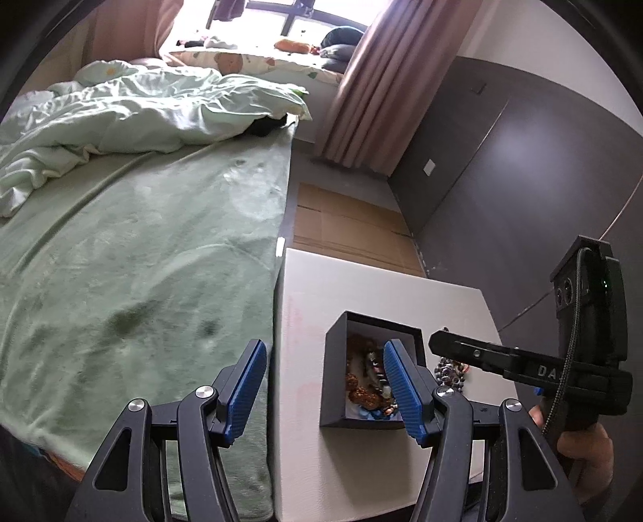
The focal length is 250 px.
How far off is the pale green fleece bed blanket at (140,249) from whoever took this picture? The depth is 27.0 cm.
Give the pixel coordinates of the open square black cardboard box. (335,386)
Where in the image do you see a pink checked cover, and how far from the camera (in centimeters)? I can't tell, because I don't see any pink checked cover.
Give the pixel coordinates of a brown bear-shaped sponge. The camera can't see the brown bear-shaped sponge from here.
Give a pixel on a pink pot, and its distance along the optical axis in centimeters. This image doesn't seem to have a pink pot in it.
